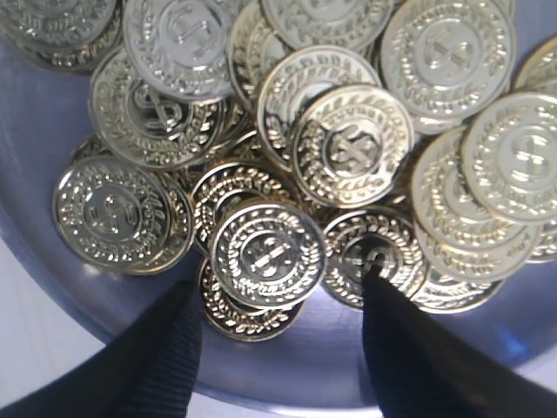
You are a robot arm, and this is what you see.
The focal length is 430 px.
Judging by eye, the point at (416, 229) is 0.120 meters from the camera.
The estimated depth of the point at (231, 166) from the camera is 0.120 meters.
The point at (522, 48) is at a depth of 0.115 meters.
